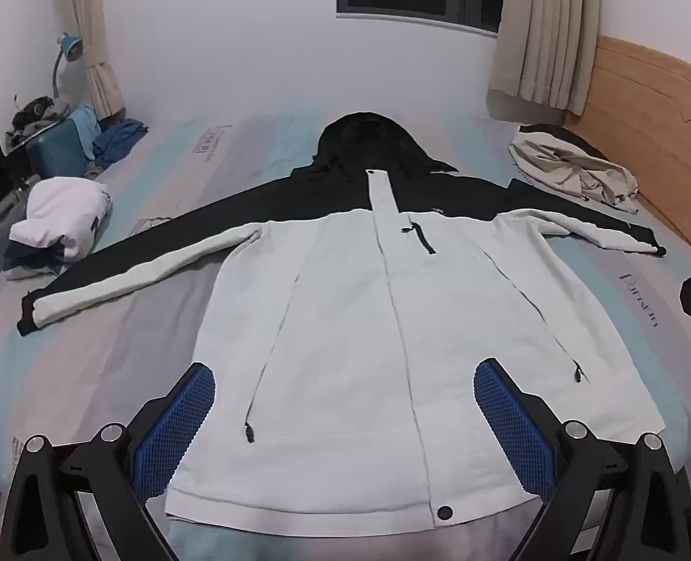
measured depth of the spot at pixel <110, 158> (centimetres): 93
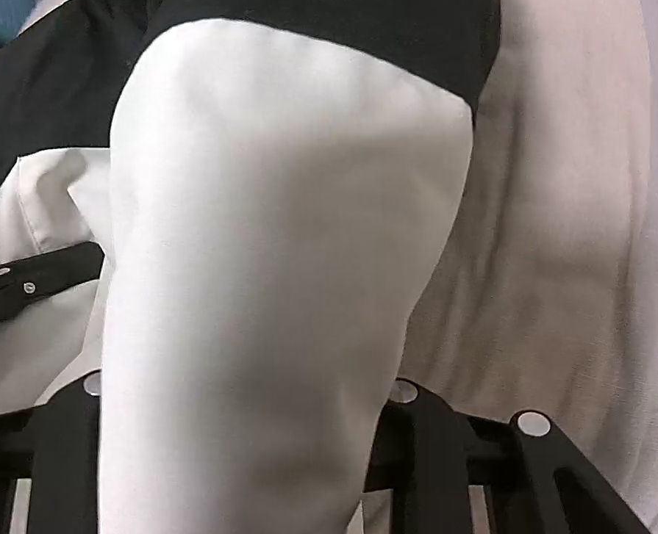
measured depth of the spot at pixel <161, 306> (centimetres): 6
